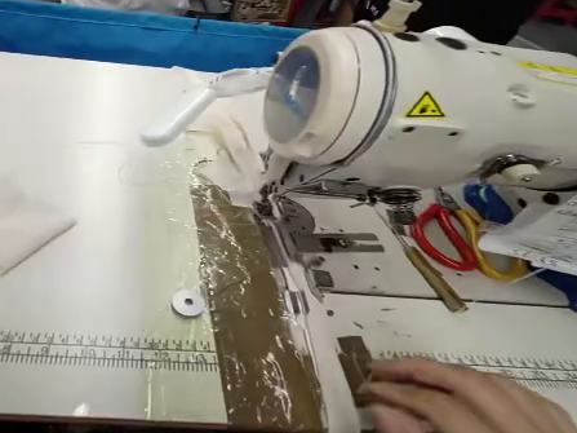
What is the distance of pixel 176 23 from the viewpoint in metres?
0.75

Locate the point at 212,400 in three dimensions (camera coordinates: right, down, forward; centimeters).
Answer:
(-5.3, 15.2, 30.8)

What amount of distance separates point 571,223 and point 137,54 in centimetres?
73.5

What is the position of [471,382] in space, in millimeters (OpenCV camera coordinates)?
(82, 104, 286)

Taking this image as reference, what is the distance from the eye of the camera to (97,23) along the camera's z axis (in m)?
0.67

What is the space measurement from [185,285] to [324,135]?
0.647ft

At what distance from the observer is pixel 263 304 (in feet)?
1.21

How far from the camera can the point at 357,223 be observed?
47.4 centimetres

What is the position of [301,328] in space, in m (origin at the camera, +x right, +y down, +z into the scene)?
(0.004, 0.108, 0.371)

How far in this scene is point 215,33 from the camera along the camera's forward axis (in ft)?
2.57

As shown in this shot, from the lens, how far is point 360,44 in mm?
227

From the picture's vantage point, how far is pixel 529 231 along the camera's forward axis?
38.5 cm

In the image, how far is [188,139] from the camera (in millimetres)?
475

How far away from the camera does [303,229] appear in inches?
17.41

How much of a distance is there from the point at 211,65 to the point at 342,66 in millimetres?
715
